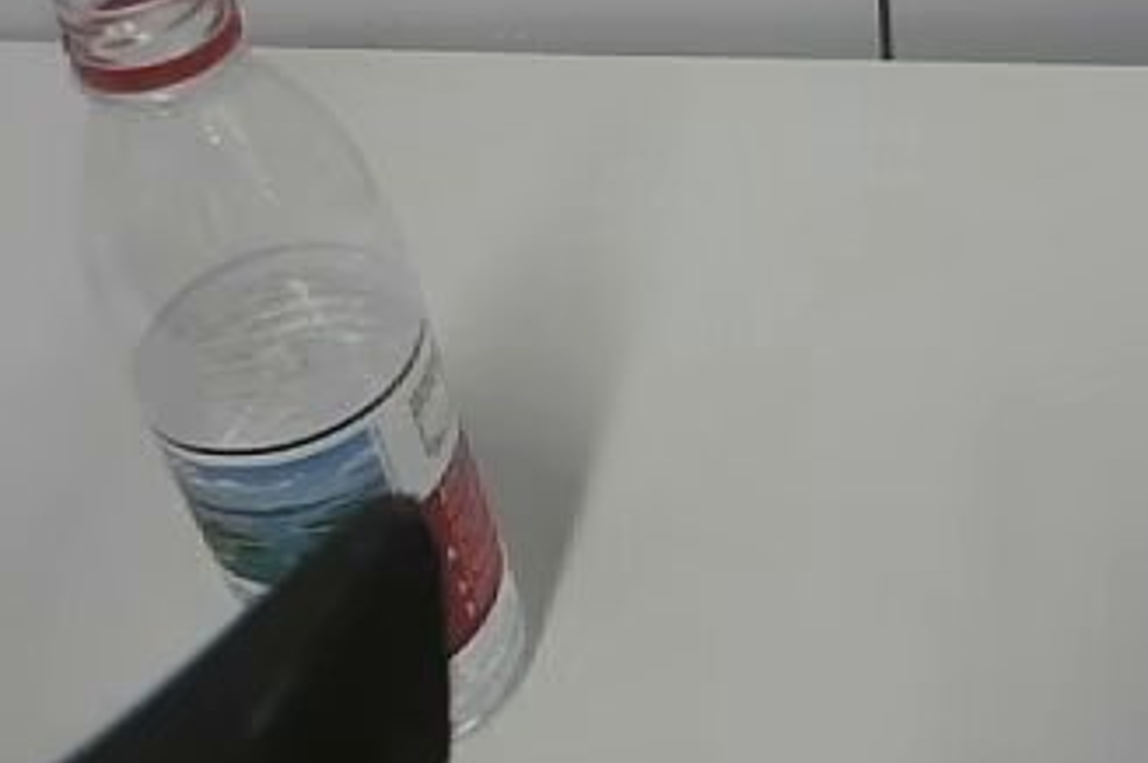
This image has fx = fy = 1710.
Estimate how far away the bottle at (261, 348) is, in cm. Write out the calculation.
True size ≈ 6.0 cm
Endpoints: (139, 389), (421, 295)
Apparent size = √((421 - 139)² + (389 - 295)²) = 297 px
Distance from the camera = focal length · true size / apparent size = 1710 · 6.0 / 297 = 34.5 cm
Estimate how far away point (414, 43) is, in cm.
68.4
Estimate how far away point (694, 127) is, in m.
0.62
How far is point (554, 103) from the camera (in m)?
0.64
